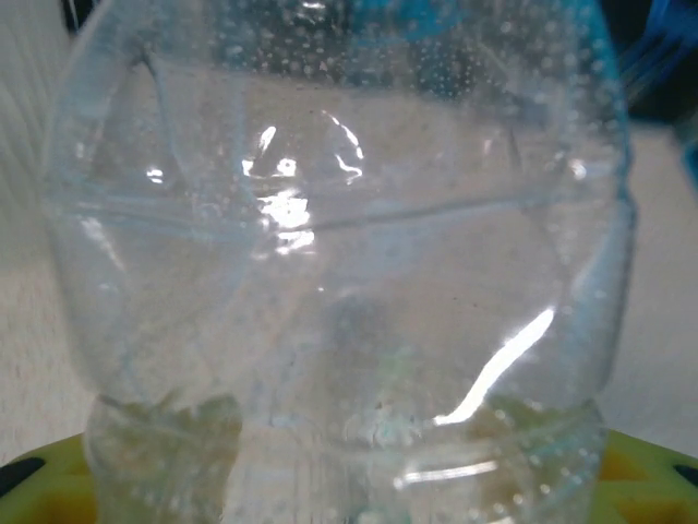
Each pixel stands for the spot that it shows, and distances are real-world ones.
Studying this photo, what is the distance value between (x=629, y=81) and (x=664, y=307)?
0.318 metres

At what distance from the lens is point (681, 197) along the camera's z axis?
0.647 m

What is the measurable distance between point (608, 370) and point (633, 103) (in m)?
0.432

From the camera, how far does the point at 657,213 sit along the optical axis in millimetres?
606

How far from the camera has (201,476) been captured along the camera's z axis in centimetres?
6.9

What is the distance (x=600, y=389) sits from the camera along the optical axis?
43.4 centimetres

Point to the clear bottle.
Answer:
(339, 274)

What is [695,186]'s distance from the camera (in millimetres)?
679

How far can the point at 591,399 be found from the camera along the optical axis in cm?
42.0

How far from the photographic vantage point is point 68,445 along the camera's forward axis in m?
0.066

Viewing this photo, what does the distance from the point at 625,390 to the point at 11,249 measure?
55.9 centimetres

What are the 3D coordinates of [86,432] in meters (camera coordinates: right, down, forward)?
(-0.166, 0.108, 0.266)

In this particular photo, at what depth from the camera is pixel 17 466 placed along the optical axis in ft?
0.202

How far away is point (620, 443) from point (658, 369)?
0.522 metres

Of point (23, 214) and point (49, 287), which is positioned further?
point (49, 287)

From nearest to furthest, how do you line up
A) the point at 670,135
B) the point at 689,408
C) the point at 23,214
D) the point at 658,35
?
the point at 23,214, the point at 689,408, the point at 658,35, the point at 670,135

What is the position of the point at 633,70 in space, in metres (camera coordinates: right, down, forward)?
(0.387, -0.260, 0.572)

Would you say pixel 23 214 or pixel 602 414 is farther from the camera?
pixel 602 414
